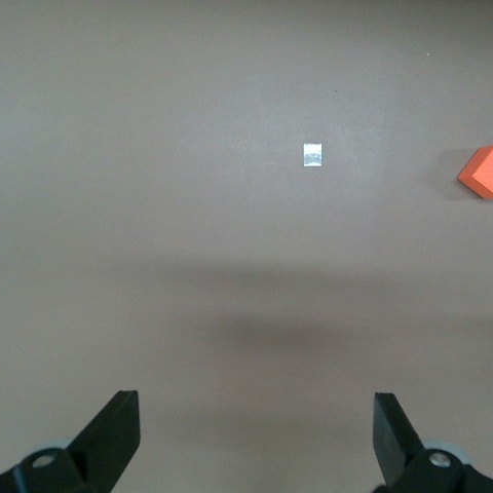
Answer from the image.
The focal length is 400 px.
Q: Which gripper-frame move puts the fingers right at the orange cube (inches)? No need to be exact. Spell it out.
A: right ten inches, up five inches, forward thirteen inches
